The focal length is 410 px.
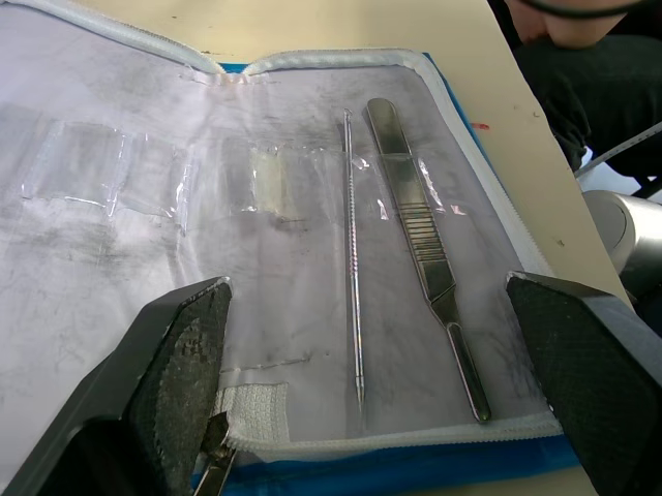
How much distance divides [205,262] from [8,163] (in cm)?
6.9

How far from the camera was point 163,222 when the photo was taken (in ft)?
0.366

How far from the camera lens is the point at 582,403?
0.231 ft

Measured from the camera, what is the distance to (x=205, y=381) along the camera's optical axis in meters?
0.077

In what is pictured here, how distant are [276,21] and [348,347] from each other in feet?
0.598

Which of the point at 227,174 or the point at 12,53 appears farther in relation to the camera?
the point at 12,53

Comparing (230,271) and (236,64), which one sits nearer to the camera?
(230,271)

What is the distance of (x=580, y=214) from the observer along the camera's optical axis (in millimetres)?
136

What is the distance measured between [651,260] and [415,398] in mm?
267

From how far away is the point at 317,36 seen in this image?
0.199 meters

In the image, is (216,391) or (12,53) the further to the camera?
(12,53)

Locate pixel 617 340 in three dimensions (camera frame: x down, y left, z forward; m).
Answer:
(0.015, -0.046, 0.064)

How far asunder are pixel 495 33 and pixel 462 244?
0.159 metres

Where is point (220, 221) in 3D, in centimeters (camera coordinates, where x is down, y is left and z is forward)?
(-0.7, 3.1, 11.4)

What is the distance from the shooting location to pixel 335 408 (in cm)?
8.6

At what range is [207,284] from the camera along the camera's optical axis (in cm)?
8.9

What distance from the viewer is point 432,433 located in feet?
0.273

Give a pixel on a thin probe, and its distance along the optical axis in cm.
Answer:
(353, 262), 10.9 cm
